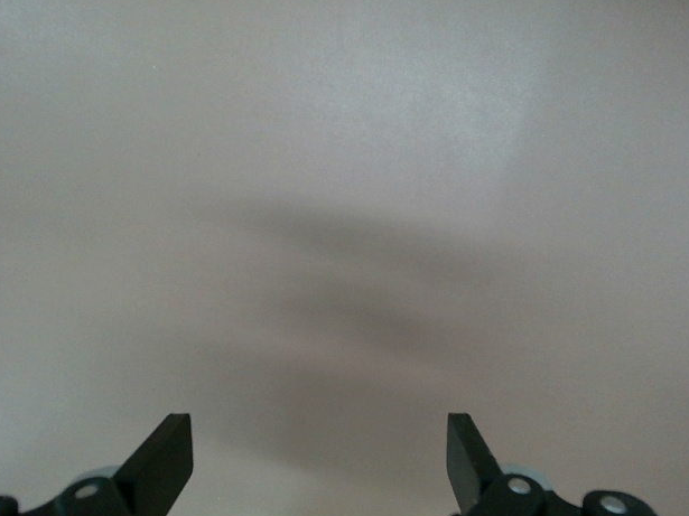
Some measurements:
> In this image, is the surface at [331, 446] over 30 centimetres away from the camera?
yes
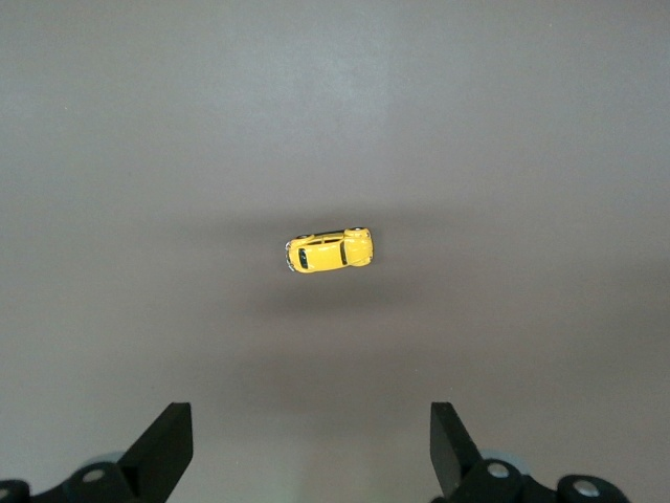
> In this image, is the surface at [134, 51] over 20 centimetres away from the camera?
yes
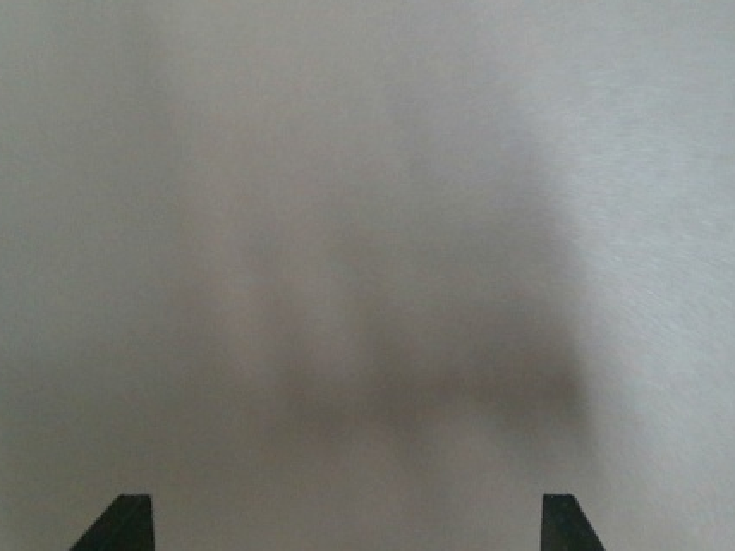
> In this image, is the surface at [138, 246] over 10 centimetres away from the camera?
yes
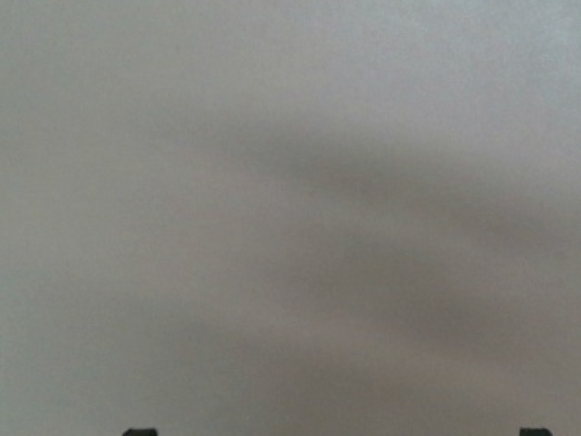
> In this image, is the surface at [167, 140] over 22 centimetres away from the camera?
yes
